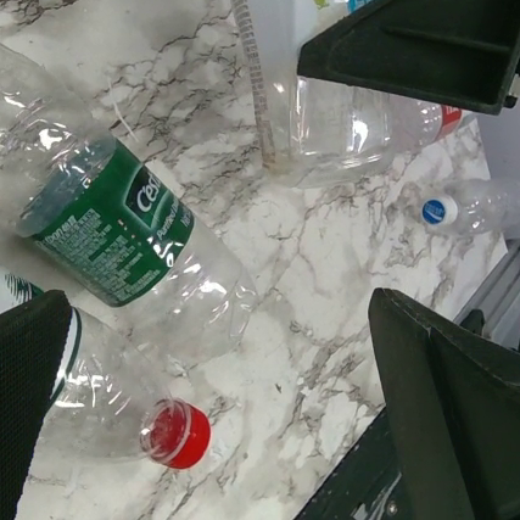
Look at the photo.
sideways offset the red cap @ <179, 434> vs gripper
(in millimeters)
left 24

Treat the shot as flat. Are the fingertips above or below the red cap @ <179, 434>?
above

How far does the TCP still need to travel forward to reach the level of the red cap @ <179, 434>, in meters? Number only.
0.010

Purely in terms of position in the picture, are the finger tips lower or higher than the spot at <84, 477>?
higher

